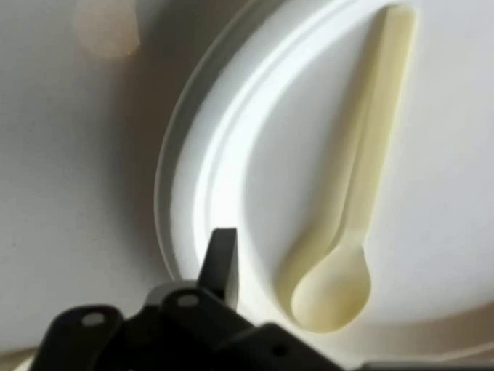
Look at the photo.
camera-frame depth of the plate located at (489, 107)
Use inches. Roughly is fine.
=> 8
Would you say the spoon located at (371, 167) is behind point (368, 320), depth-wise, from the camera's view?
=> no
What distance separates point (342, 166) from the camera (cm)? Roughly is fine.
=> 20
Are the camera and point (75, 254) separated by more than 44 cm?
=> no
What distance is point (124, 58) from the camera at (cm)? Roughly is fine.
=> 17
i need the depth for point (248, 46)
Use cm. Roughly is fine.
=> 16
